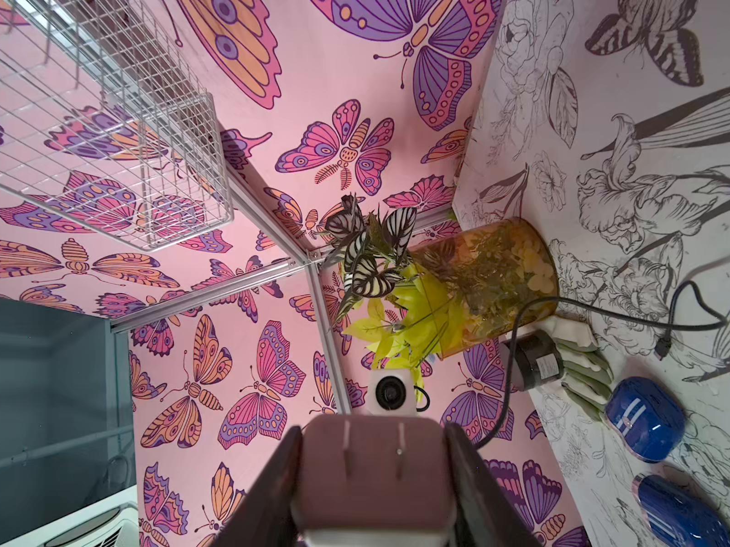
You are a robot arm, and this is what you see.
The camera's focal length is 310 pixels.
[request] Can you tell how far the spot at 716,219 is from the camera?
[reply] 188 millimeters.
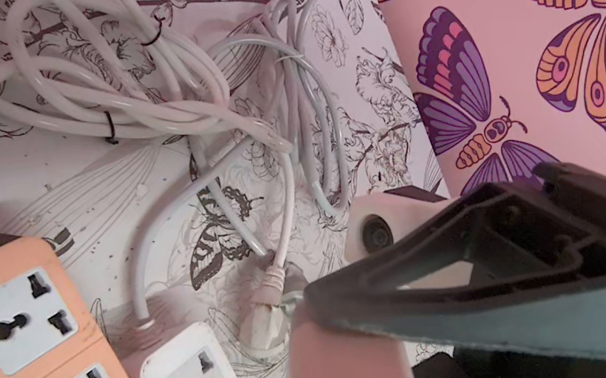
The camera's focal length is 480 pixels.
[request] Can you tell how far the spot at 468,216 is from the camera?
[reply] 139 millimeters.
